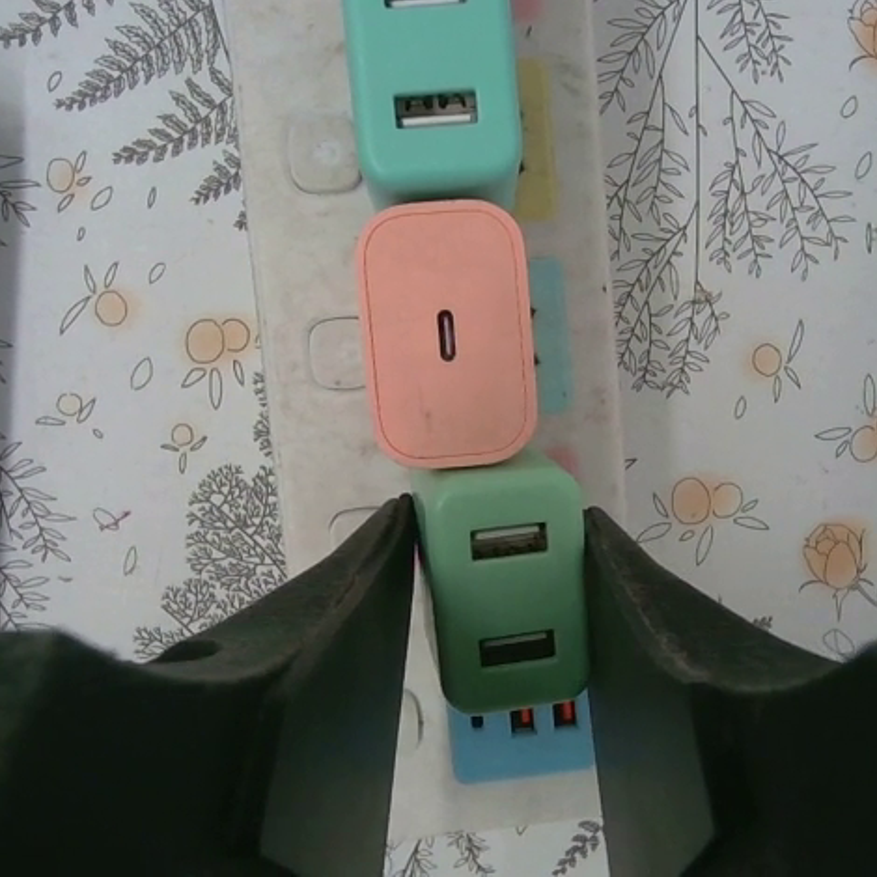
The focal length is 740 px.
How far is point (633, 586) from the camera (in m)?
0.097
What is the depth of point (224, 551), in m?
0.190
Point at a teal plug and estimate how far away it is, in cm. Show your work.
Pixel: (431, 84)
Edges: (353, 102), (518, 87)
Apparent size = √((518 - 353)² + (102 - 87)²) = 166 px
Actual size ≈ 2.5 cm
Depth = focal length × actual size / apparent size = 740 × 2.5 / 166 = 11.1 cm
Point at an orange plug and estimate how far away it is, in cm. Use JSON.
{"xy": [445, 336], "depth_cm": 11.9}
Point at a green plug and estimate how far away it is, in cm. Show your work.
Pixel: (497, 588)
Edges: (492, 467), (529, 707)
Apparent size = √((529 - 492)² + (707 - 467)²) = 243 px
Actual size ≈ 4.0 cm
Depth = focal length × actual size / apparent size = 740 × 4.0 / 243 = 12.2 cm
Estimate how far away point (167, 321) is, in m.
0.184
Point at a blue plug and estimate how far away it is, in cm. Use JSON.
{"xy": [510, 741], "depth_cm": 16.8}
